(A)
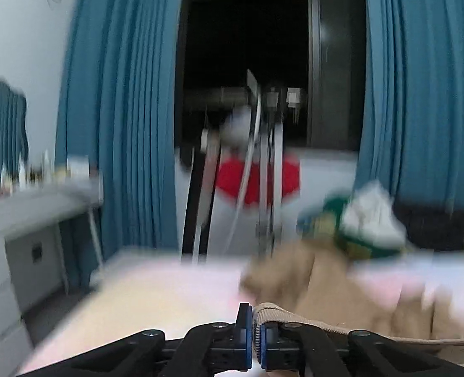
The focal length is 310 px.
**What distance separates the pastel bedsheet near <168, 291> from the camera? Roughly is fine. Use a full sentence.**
The pastel bedsheet near <168, 291> lies at roughly 0.5 meters from the camera.

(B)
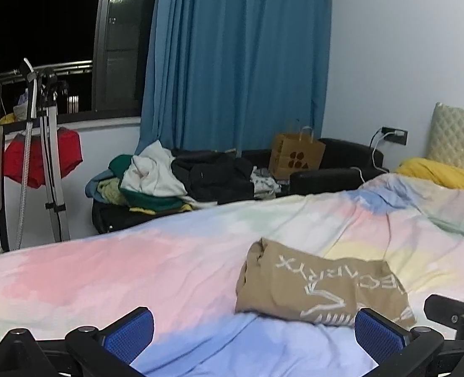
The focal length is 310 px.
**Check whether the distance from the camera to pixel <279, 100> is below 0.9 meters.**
Nope

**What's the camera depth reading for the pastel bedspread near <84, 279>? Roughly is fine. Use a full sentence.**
The camera is separated from the pastel bedspread near <84, 279> by 0.6 meters.

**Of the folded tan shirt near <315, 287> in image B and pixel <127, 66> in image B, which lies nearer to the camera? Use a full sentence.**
The folded tan shirt near <315, 287> in image B and pixel <127, 66> in image B differ in depth, and the closer of them is the folded tan shirt near <315, 287> in image B.

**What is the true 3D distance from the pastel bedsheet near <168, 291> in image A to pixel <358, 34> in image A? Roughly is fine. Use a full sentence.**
Taking depth into account, the pastel bedsheet near <168, 291> in image A and pixel <358, 34> in image A are 2.1 meters apart.

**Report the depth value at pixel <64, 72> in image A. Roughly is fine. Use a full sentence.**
Pixel <64, 72> in image A sits 2.0 meters from the camera.

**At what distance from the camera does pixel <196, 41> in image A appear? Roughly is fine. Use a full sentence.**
Pixel <196, 41> in image A sits 2.1 meters from the camera.

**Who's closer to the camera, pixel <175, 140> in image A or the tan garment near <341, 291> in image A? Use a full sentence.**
Checking pixel <175, 140> in image A against the tan garment near <341, 291> in image A, the one with less depth is the tan garment near <341, 291> in image A.

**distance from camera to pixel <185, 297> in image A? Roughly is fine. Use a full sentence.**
From the lens, pixel <185, 297> in image A is about 0.5 meters away.

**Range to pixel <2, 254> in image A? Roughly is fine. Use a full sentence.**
Measured from the camera, pixel <2, 254> in image A is 0.9 meters away.

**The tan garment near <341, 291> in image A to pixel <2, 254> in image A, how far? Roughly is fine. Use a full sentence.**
Between the tan garment near <341, 291> in image A and pixel <2, 254> in image A, the distance is 1.1 meters.

